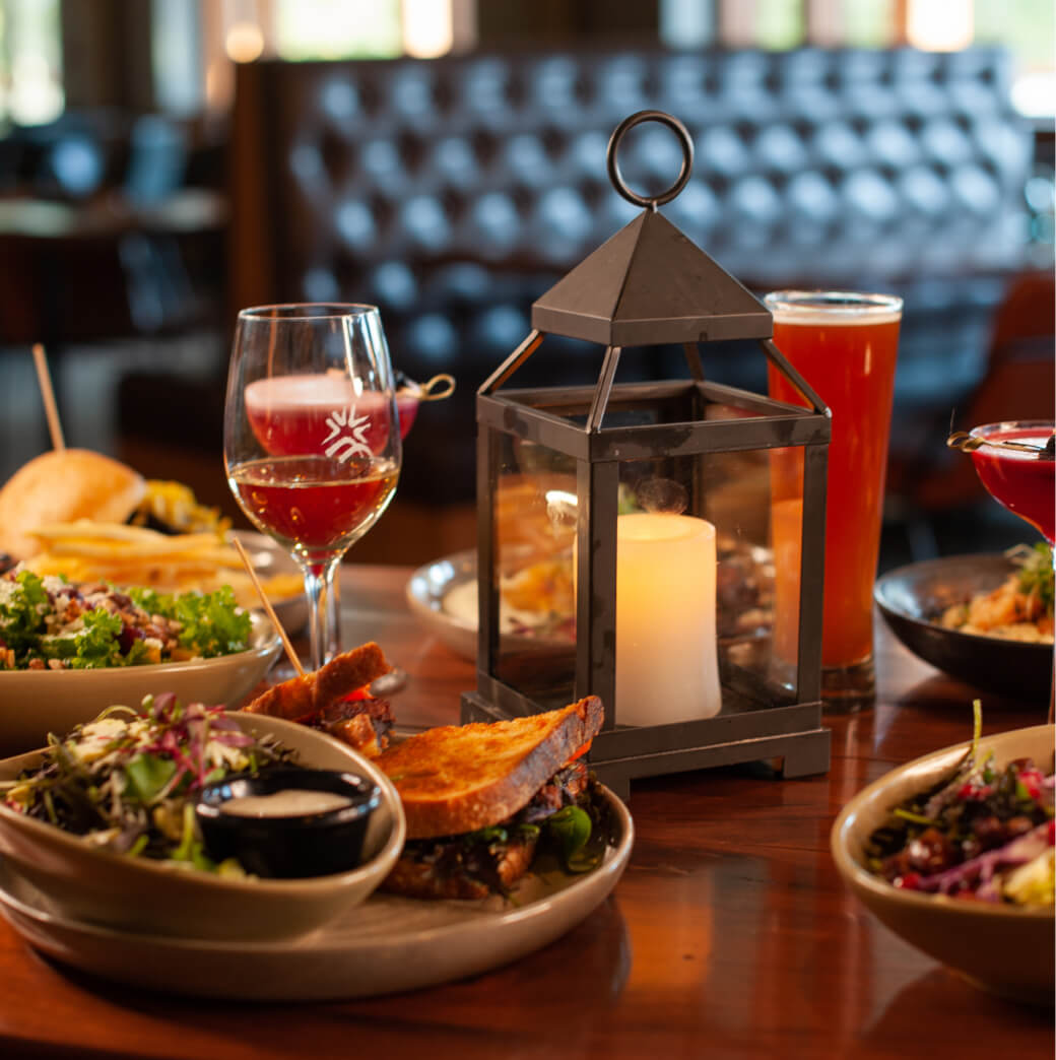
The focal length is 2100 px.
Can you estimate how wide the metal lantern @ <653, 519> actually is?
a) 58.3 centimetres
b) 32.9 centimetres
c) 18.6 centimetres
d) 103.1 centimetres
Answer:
c) 18.6 centimetres
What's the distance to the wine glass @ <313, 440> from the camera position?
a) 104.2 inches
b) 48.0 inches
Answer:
b) 48.0 inches
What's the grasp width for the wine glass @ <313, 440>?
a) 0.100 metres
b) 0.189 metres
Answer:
a) 0.100 metres
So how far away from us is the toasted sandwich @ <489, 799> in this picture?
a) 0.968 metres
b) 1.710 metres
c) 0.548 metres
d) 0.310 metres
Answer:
a) 0.968 metres
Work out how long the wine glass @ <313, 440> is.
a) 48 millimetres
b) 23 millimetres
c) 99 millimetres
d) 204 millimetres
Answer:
d) 204 millimetres
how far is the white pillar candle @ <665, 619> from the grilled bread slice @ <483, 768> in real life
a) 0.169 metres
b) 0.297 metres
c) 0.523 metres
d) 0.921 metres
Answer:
a) 0.169 metres
